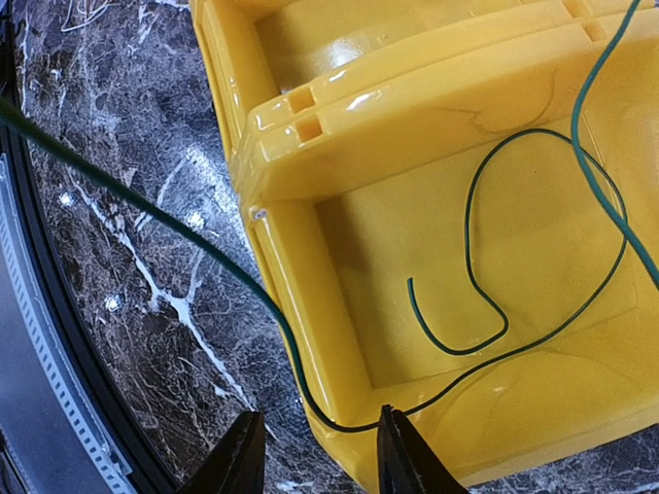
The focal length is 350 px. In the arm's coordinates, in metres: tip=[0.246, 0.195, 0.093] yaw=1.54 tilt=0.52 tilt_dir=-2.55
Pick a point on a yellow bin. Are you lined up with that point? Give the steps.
Yellow bin: at (362, 108)
Going straight down, the gripper lands at: (372, 349)
Error right in the image ≈ 0.012 m (measured parallel to the ground, though from here the point appears left of the landing spot)
Error up in the image ≈ 0.088 m
Image right, in the arm's axes = (cos(yaw), sin(yaw)) = (cos(1.54), sin(1.54)) = (0.031, 1.000)
Image up, in the arm's axes = (-sin(yaw), cos(yaw)) = (-1.000, 0.031)
Move = error right · image right + error up · image up = 0.012 · (0.031, 1.000) + 0.088 · (-1.000, 0.031) = (-0.088, 0.015) m
Target = tip + move = (0.246, 0.195) + (-0.088, 0.015) = (0.158, 0.210) m
Length of the move = √((-0.088)² + 0.015²) = 0.089 m
Lined up (within 0.02 m)? 0.089 ≥ 0.02, so no
